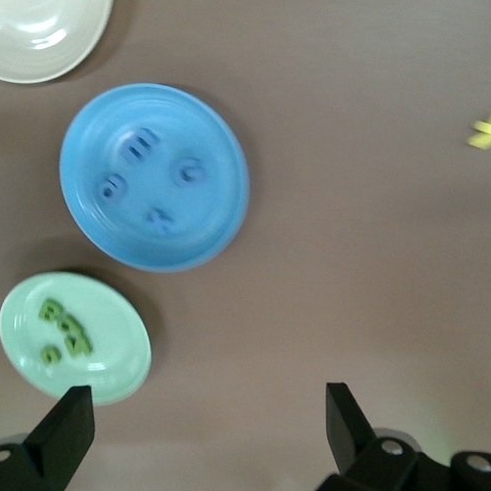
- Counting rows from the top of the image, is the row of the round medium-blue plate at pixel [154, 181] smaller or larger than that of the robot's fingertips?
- Smaller
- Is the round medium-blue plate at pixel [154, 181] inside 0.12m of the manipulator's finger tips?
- No
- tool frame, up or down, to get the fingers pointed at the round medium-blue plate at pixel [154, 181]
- Up
